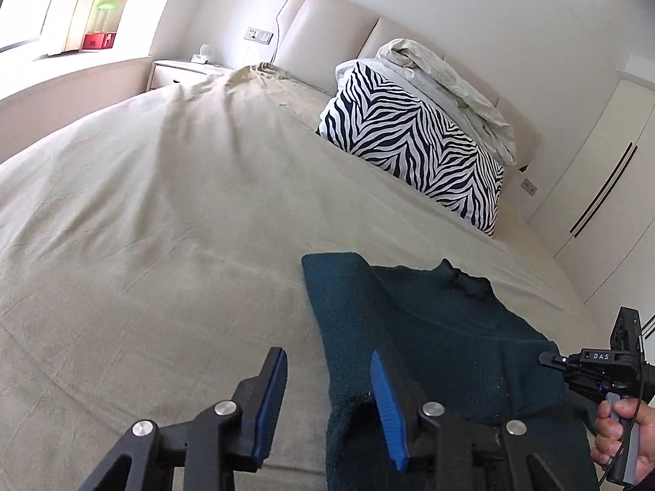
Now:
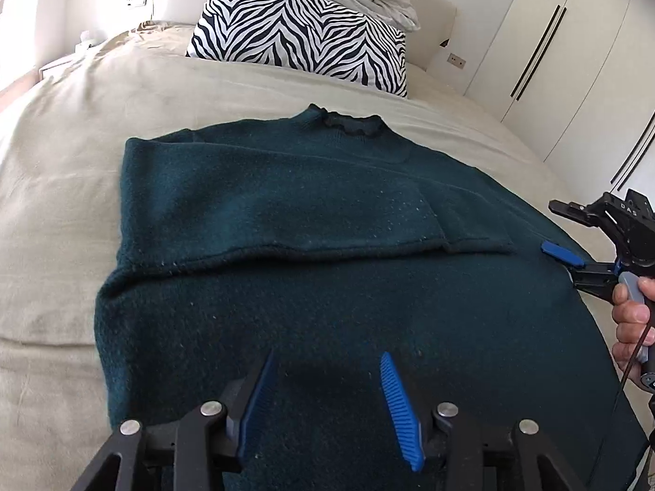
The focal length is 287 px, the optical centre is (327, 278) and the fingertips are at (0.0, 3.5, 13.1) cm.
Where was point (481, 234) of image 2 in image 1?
[532, 402]
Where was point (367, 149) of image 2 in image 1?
[477, 315]
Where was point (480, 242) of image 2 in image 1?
[530, 408]
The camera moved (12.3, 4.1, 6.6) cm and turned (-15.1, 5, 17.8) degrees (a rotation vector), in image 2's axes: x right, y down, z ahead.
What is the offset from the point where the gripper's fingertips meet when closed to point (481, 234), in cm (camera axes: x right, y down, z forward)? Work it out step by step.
Same point in image 1: (532, 402)
Lens distortion: too large to triangulate
Estimated depth ≈ 25.3 cm
Right of the camera ≈ 15.3 cm
Down from the camera ≈ -4.4 cm
Offset = (right, down, depth) - fingertips = (15.3, -4.4, 25.3) - (0.0, 3.5, 13.1) = (15.3, -7.9, 12.2) cm
Between the fingers? no
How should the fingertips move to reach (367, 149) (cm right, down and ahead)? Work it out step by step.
Same point in image 1: (477, 315)
Lens distortion: too large to triangulate
Estimated depth ≈ 30.5 cm
Right of the camera ≈ 4.6 cm
Down from the camera ≈ -14.9 cm
Offset = (right, down, depth) - fingertips = (4.6, -14.9, 30.5) - (0.0, 3.5, 13.1) = (4.6, -18.4, 17.4) cm
Between the fingers? no
